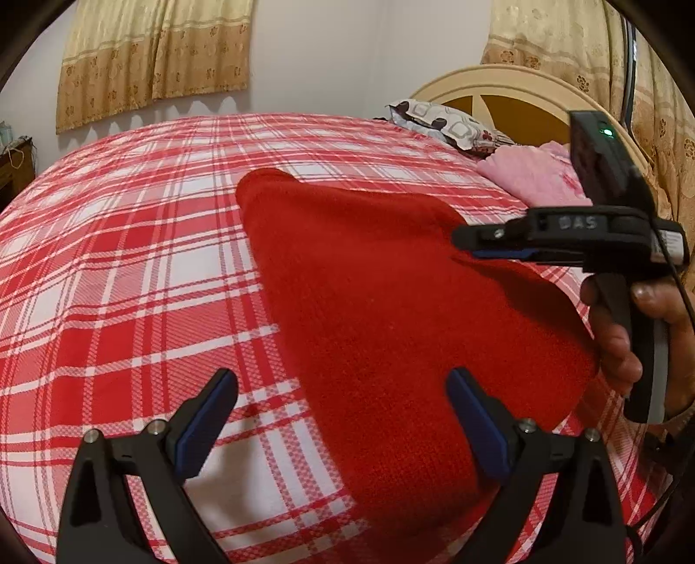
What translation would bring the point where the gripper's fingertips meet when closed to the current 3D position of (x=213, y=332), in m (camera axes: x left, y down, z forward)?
(0.079, -0.012, 0.021)

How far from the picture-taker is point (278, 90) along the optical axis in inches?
57.06

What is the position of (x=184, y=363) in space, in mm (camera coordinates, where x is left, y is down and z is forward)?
(91, 40, 132)

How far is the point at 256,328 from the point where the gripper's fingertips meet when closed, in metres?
0.06

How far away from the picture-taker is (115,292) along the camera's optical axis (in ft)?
0.50

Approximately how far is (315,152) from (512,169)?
0.53 meters

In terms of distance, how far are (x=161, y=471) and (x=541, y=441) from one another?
0.11m

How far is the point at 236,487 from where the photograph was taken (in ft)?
0.29

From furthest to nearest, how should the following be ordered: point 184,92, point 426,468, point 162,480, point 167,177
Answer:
point 184,92
point 167,177
point 426,468
point 162,480

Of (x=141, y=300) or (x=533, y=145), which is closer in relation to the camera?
(x=141, y=300)

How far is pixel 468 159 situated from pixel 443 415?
883mm

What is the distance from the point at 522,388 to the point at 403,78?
191.7cm

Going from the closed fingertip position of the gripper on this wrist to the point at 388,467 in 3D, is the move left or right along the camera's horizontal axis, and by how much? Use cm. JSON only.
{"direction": "right", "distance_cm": 1.9}

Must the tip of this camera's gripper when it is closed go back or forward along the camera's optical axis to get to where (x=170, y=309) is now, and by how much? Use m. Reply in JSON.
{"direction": "forward", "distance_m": 0.025}

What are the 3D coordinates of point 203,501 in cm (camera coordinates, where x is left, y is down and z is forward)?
(6.0, 9.2, 7.9)

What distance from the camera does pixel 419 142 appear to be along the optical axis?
75.5 cm

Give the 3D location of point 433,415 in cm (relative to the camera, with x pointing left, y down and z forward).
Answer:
(-3.8, 4.9, 9.6)

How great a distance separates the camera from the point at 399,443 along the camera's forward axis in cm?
8.9

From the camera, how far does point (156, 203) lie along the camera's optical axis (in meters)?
0.25

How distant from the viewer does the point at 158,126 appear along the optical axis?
2.194ft

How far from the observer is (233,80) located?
122.2 cm

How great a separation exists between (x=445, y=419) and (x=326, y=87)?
2183mm

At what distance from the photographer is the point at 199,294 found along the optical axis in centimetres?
17.1

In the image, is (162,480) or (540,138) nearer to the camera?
(162,480)

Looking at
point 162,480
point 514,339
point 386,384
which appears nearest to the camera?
point 162,480

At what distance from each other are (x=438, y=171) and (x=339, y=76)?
1722 millimetres

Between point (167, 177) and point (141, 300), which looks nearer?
point (141, 300)
